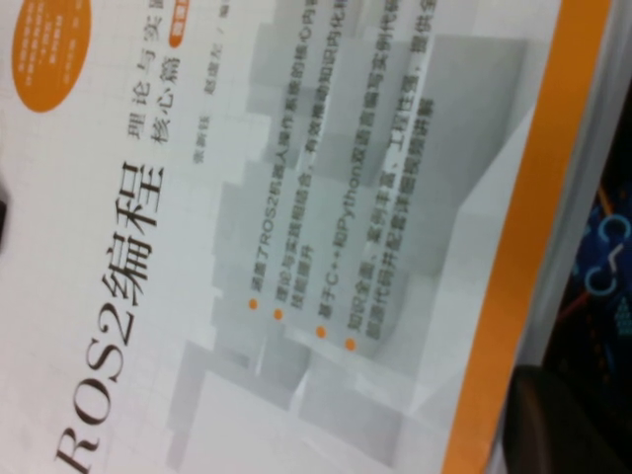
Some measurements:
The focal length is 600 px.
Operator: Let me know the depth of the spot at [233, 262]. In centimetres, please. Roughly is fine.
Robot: 16 cm
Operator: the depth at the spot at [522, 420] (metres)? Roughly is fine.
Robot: 0.10 m
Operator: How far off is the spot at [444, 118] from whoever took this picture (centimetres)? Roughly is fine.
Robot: 13 cm
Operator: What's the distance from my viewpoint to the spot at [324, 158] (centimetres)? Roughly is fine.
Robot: 15 cm
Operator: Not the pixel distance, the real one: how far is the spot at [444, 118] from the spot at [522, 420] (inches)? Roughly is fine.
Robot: 3 in
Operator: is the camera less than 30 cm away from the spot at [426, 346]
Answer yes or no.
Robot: Yes
